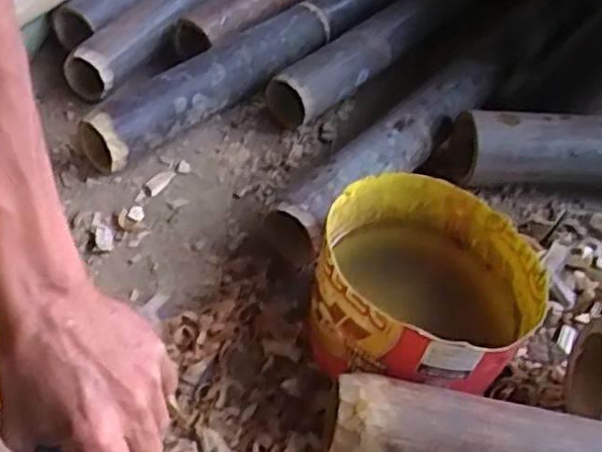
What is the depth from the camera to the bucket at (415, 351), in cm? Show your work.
Edge pixels: (313, 283), (548, 283)
Real span across the view: about 17.3 cm
Span in pixels = 548 - 313 = 235 px
Focal length: about 700 px
Depth = focal length * real span / span in pixels = 700 * 17.3 / 235 = 51.5 cm
